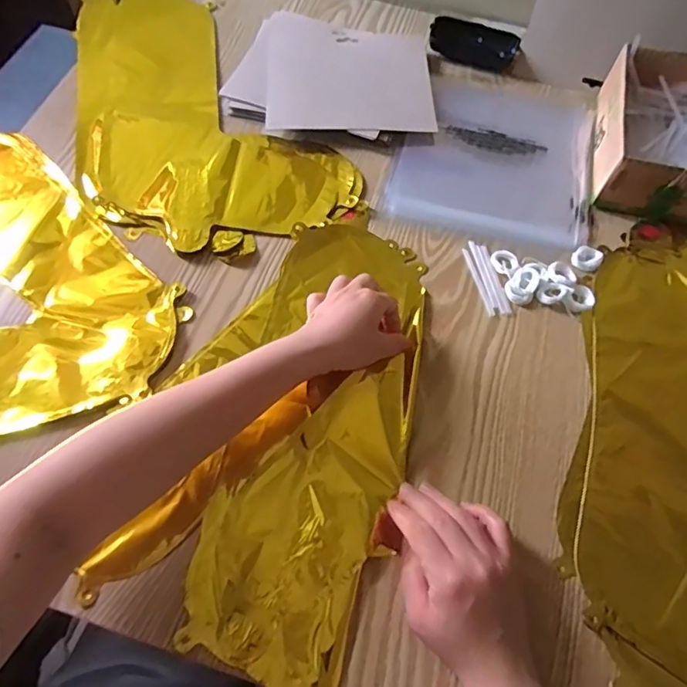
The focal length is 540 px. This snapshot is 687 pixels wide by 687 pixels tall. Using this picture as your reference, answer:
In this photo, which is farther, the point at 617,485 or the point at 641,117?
the point at 641,117

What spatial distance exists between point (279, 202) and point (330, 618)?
395mm

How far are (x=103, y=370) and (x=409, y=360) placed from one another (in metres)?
0.270

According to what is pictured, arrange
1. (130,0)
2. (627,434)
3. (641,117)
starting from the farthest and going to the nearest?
(130,0), (641,117), (627,434)

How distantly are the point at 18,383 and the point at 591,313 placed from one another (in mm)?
525

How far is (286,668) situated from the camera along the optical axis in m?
0.374

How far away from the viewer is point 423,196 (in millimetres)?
586

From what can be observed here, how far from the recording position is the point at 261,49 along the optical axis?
26.24 inches

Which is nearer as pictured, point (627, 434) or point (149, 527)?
point (149, 527)

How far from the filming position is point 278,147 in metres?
0.612

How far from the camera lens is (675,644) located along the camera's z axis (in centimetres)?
38.9

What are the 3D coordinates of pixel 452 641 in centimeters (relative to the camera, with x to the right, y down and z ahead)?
(7.1, 19.4, 34.9)

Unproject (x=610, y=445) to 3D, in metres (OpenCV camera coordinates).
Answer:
(0.227, 0.087, 0.458)

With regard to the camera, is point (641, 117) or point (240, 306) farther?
point (641, 117)

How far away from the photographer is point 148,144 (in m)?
0.603

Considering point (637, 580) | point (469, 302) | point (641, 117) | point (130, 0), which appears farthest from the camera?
point (130, 0)

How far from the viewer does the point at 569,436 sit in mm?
461

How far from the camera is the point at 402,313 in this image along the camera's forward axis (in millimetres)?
510

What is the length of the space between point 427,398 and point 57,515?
291mm

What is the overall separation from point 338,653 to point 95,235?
0.440 metres

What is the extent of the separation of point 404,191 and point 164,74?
0.338m

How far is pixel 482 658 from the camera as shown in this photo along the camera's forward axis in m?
0.346

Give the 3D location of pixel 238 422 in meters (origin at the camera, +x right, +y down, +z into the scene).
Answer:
(-0.077, 0.059, 0.398)
